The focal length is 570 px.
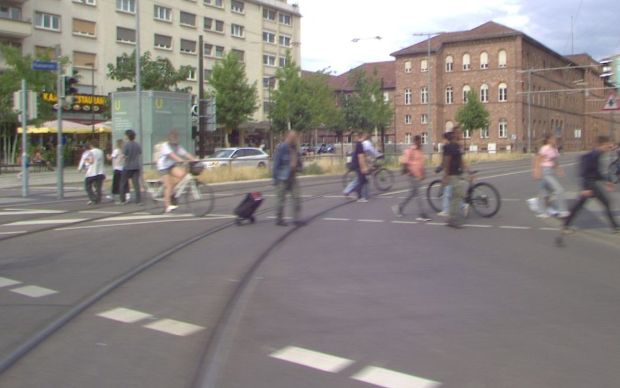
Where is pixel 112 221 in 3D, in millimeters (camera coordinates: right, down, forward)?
(-3936, 508, 11918)

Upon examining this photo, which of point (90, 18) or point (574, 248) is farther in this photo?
point (90, 18)

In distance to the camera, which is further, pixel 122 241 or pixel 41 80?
pixel 41 80

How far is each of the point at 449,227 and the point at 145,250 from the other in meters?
5.37

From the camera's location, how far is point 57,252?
8.42 meters

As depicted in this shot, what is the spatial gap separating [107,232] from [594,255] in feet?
26.2

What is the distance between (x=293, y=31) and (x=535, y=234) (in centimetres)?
6808

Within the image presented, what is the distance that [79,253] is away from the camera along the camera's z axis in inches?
332

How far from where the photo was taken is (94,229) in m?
10.7

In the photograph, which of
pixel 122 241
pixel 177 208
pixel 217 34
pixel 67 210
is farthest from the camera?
pixel 217 34

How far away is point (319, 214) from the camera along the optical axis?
12.8 metres

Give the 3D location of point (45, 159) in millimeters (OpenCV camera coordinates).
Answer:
(-15680, -2064, 35406)

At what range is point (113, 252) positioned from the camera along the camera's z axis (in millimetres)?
8435

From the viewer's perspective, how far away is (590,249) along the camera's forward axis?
28.2 ft

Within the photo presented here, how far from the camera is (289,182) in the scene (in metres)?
10.9

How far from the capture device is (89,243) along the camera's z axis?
9.15 m

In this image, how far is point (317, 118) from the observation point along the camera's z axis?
5590cm

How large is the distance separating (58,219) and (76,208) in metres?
2.33

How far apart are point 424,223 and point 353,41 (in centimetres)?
1080

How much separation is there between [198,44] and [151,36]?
6.04m

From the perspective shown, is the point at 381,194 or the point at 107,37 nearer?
the point at 381,194

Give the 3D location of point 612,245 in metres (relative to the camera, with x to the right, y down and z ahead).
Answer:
(4.87, 0.80, 9.01)

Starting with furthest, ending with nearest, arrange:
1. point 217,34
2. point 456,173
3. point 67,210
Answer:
point 217,34, point 67,210, point 456,173
